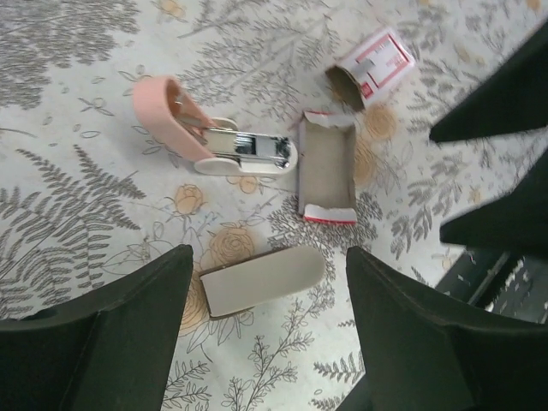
gripper advance to level with the pale-pink stapler @ x=219, y=150:
2.7 inches.
hand lateral shift for the pale-pink stapler @ x=219, y=150:
Left: 1.1 inches.
